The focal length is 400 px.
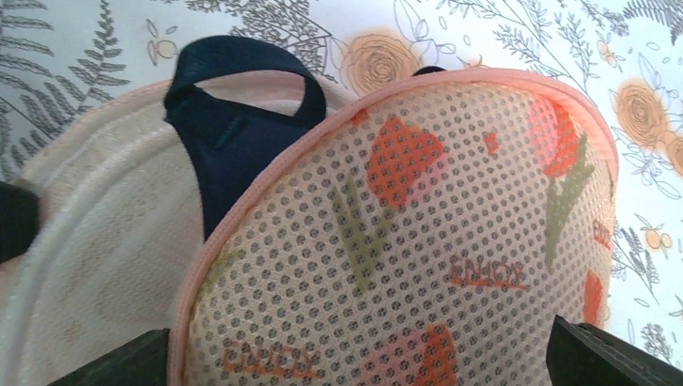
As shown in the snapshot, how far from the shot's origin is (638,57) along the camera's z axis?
0.25 meters

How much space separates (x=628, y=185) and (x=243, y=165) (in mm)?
218

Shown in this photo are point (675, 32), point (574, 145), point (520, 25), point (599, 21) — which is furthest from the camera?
point (675, 32)

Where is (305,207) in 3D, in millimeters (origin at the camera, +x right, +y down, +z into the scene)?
(-8, 3, 93)

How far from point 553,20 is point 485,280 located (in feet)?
0.66

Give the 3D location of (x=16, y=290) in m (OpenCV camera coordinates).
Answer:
(-0.079, 0.024, 0.102)

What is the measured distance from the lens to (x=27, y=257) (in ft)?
0.34

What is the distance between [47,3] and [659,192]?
0.31 metres

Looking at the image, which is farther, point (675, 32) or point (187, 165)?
point (675, 32)

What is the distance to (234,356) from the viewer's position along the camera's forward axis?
0.285ft

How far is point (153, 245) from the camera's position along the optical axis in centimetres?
11.4

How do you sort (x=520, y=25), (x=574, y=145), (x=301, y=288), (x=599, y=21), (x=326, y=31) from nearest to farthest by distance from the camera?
1. (x=301, y=288)
2. (x=574, y=145)
3. (x=326, y=31)
4. (x=520, y=25)
5. (x=599, y=21)

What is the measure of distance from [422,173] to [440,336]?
0.129 ft

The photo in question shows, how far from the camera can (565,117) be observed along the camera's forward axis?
115 mm

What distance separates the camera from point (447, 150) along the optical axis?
10.0cm

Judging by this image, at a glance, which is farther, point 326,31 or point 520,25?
point 520,25

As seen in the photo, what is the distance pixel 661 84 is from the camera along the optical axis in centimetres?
25.1

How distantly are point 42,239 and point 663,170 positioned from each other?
300mm

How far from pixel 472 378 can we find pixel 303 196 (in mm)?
60

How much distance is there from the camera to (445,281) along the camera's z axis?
96 mm

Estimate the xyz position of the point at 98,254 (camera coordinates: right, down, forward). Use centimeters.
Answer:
(-6.4, 1.6, 10.9)

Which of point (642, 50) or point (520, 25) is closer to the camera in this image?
point (520, 25)

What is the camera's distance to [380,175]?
0.10m
